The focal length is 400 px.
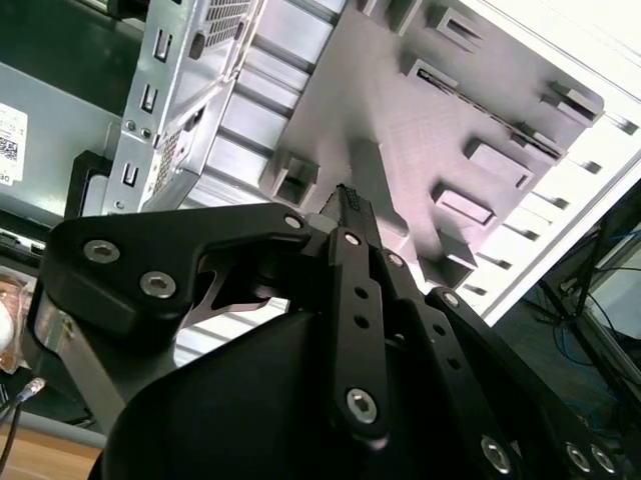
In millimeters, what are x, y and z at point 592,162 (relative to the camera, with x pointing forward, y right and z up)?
(346, 240, 66)

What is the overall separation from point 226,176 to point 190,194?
0.04m

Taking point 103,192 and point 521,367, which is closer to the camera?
point 521,367

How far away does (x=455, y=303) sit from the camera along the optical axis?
12.3cm

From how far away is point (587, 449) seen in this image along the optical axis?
8.2 centimetres

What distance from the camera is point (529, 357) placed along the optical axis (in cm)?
159.6

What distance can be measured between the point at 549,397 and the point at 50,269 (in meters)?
0.11

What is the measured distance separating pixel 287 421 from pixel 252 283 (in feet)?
0.17

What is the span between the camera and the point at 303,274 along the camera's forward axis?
11.6cm

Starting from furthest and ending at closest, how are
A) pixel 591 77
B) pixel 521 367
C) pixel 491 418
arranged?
1. pixel 591 77
2. pixel 521 367
3. pixel 491 418

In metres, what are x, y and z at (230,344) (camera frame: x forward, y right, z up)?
(0.077, -0.017, -0.021)

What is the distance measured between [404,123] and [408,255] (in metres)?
0.13

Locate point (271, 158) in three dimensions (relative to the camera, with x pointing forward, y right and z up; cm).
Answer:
(34.7, -4.1, 6.9)

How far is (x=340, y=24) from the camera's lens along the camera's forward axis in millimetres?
289

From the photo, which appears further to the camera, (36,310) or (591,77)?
(591,77)

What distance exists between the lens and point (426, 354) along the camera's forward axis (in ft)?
0.29

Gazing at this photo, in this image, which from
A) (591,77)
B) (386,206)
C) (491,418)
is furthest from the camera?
(591,77)

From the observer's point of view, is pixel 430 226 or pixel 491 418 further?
pixel 430 226

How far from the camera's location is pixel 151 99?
160 mm

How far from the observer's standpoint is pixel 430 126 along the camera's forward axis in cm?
32.5

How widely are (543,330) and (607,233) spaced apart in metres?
0.51

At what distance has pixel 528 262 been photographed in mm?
403

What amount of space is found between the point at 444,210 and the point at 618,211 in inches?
43.98
